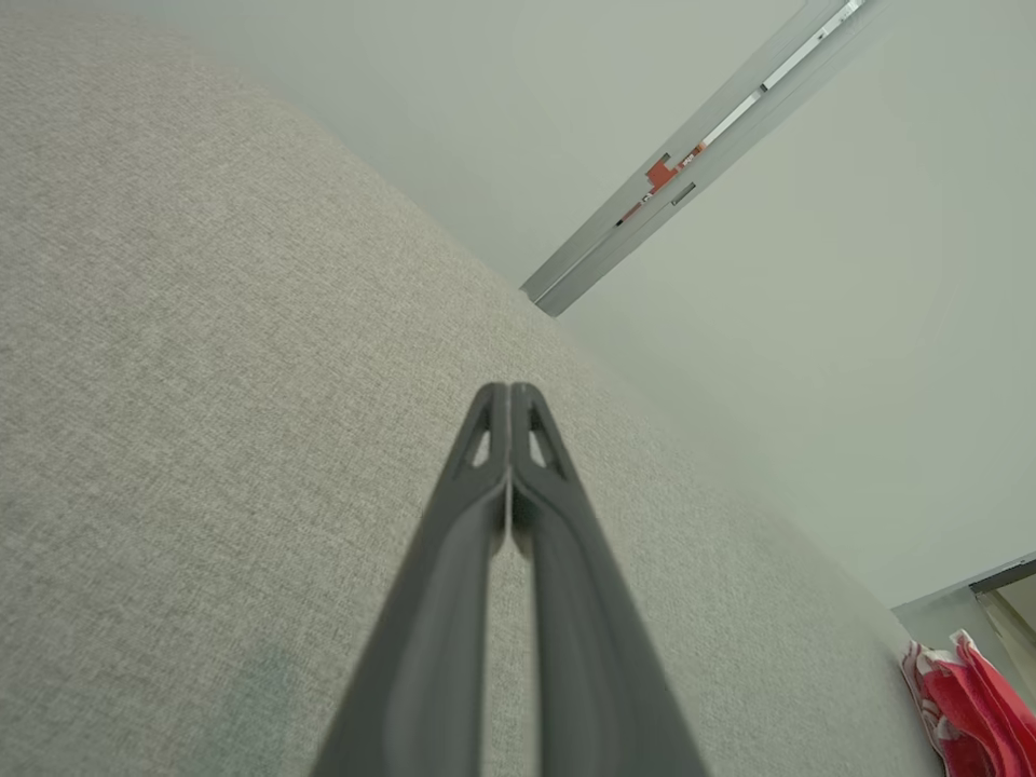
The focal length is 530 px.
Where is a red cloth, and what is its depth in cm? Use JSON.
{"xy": [983, 730], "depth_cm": 39.6}
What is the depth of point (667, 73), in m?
0.600
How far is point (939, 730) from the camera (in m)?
0.434
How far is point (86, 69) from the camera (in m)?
0.268
